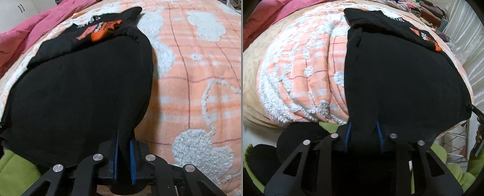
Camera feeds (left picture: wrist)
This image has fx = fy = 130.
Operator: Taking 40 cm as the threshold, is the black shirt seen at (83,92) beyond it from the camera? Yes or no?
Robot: No
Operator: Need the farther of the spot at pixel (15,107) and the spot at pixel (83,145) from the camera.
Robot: The spot at pixel (15,107)
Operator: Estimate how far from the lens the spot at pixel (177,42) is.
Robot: 18.8 cm
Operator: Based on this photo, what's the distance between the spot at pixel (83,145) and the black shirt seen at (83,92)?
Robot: 7.9 cm
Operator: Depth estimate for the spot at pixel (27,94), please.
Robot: 24.6 cm
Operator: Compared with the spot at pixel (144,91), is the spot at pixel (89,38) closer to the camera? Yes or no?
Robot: No
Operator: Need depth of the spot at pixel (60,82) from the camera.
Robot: 22.3 cm
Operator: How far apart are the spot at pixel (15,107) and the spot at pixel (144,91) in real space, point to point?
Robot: 30.2 cm
